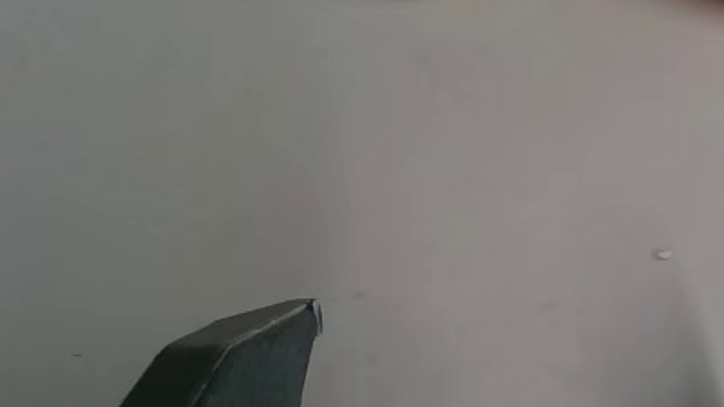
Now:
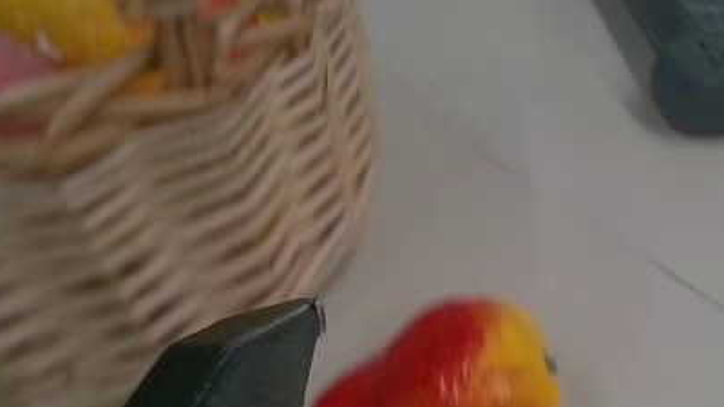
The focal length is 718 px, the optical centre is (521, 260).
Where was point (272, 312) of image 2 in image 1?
on the gripper
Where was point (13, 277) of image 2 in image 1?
out of view
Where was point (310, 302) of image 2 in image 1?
on the gripper
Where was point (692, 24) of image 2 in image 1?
out of view
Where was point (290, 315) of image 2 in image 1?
on the gripper
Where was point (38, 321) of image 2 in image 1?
out of view
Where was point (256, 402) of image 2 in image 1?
on the gripper
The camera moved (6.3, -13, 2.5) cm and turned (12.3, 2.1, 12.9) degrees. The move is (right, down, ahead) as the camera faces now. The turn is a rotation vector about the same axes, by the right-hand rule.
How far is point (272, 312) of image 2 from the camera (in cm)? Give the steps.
In image 1: it moves with the camera, so can't triangulate
Depth ≈ 9.2 cm
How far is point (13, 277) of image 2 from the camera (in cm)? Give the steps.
In image 1: out of view, so can't triangulate
Depth ≈ 16.1 cm
